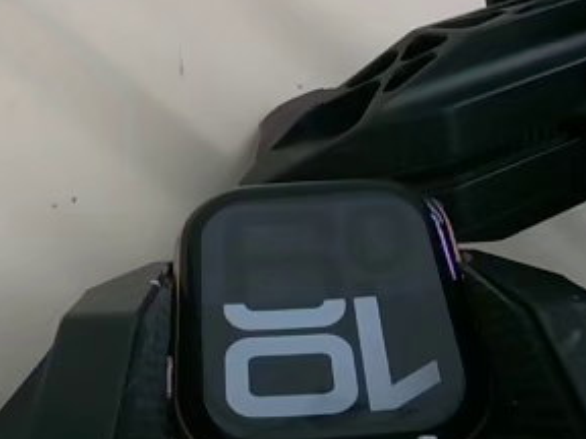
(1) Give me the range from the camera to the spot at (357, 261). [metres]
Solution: 0.09 m from the camera.
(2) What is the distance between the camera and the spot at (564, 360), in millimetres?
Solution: 70 mm from the camera.
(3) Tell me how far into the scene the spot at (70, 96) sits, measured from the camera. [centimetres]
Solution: About 19 cm.
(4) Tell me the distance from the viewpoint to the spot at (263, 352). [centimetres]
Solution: Looks like 9 cm.
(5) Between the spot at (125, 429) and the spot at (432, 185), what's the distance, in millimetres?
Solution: That's roughly 66 mm.
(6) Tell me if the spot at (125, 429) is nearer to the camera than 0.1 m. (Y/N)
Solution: Y
